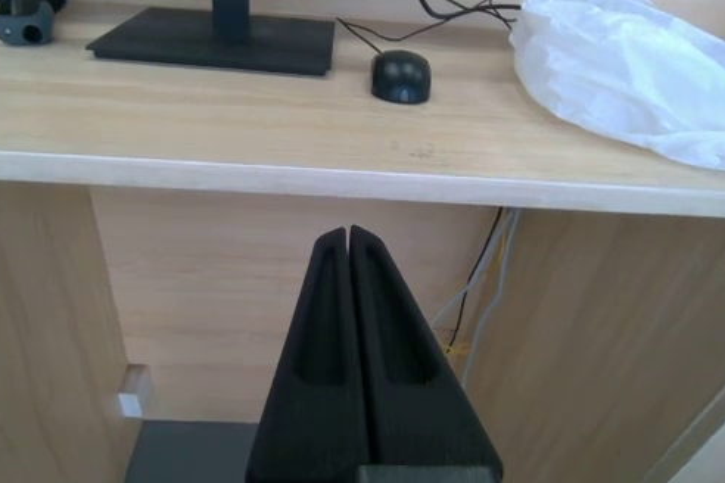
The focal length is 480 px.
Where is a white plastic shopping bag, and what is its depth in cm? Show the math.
Pixel: (665, 89)
Edges: (633, 143), (676, 18)
Apparent size = sqrt((676 - 633)^2 + (143 - 18)^2) = 132 px
Physical size ≈ 9.2 cm
Distance from the camera = focal length * physical size / apparent size = 480 * 9.2 / 132 = 33.5 cm
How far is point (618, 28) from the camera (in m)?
0.332
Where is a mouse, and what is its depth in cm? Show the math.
Pixel: (400, 68)
Edges: (372, 77), (431, 77)
Apparent size = 431 - 372 = 59 px
Physical size ≈ 4.9 cm
Distance from the camera = focal length * physical size / apparent size = 480 * 4.9 / 59 = 39.9 cm
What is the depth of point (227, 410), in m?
1.170
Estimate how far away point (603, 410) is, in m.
0.587
